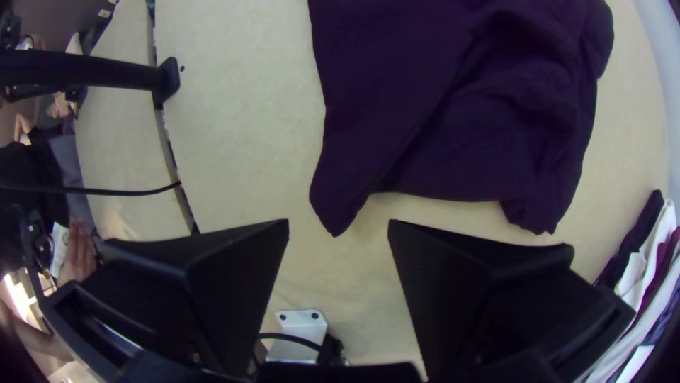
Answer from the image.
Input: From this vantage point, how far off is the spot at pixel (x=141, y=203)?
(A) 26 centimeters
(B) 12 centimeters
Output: A
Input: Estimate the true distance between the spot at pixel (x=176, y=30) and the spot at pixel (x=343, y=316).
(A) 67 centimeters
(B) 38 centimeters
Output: B
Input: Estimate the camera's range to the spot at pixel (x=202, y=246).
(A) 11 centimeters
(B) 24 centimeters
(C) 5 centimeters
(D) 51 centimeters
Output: C
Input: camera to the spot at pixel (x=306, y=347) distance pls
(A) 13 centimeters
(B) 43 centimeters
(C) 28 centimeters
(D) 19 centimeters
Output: D
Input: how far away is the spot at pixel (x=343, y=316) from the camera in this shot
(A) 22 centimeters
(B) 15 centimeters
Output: A
